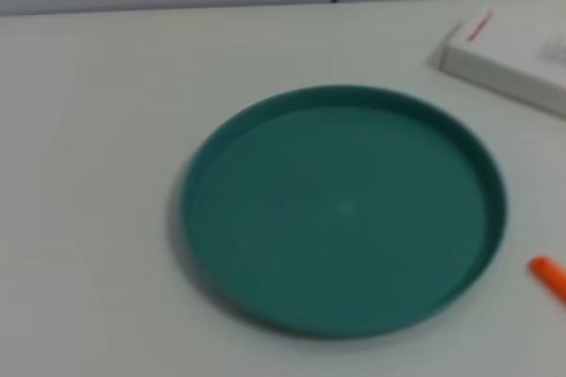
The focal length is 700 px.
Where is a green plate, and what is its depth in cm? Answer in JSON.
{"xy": [343, 207], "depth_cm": 50.5}
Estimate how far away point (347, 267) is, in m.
0.470
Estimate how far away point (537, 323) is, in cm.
45.6
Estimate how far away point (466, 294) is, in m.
0.467
